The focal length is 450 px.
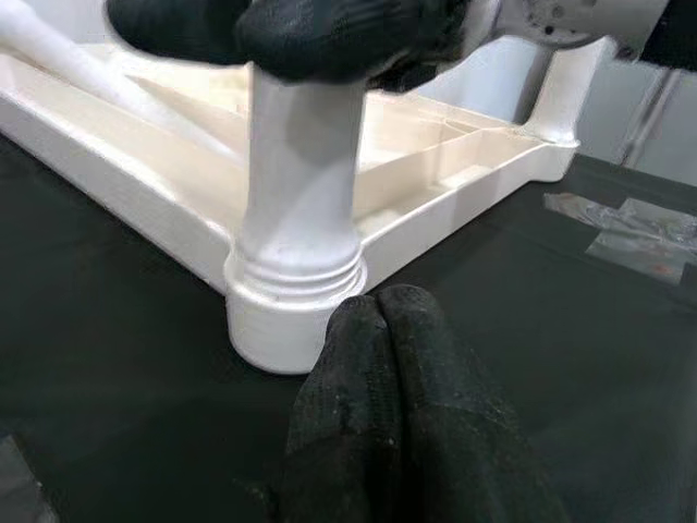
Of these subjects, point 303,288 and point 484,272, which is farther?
point 484,272

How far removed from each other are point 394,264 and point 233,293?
0.350 feet

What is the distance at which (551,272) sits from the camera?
283 mm

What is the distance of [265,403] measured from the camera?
157mm

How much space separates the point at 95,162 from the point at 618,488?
277mm

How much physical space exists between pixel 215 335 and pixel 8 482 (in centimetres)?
7.7

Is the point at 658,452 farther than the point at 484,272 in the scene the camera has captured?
No

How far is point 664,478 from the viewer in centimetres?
15.7

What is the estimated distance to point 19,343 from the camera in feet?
0.541

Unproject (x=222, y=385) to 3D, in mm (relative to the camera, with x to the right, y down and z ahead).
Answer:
(-48, 46, 161)

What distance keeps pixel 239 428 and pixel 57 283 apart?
0.115 meters

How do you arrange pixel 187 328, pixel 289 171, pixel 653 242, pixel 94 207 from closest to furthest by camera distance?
pixel 289 171 < pixel 187 328 < pixel 94 207 < pixel 653 242

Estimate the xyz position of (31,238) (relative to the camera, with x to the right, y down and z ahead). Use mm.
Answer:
(-160, -11, 216)

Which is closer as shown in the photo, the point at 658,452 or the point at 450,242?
the point at 658,452

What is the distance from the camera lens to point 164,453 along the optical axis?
13.5cm

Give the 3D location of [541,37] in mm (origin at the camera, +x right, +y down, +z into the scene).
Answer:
(89, -105, 206)

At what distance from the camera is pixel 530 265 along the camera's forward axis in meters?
0.286

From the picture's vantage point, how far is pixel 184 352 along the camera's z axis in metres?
0.172

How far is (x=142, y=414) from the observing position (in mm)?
146

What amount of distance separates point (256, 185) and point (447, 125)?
340 millimetres

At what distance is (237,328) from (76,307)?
0.077 m

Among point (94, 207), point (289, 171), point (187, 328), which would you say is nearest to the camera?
point (289, 171)

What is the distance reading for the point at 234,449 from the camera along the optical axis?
14.0 cm
